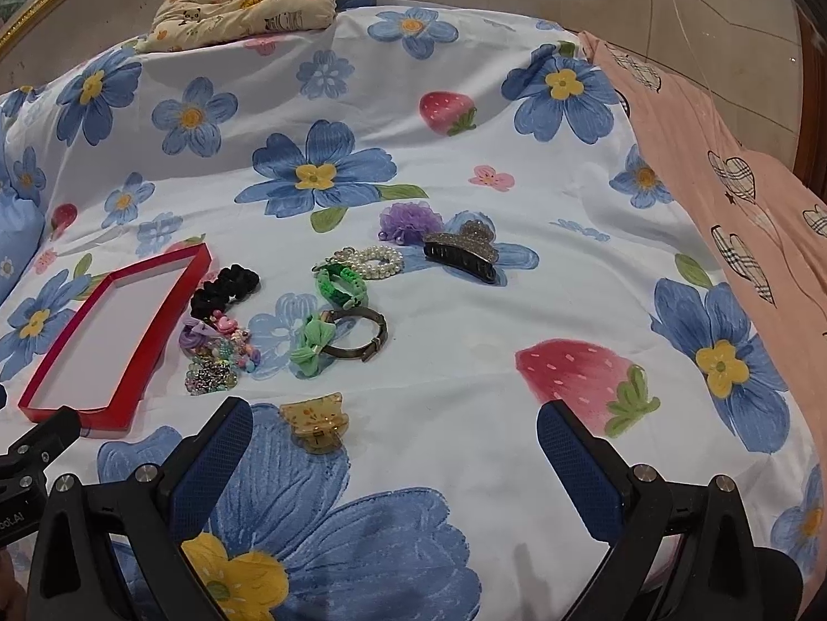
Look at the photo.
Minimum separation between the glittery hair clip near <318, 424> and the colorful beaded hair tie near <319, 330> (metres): 0.050
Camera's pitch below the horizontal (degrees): 40
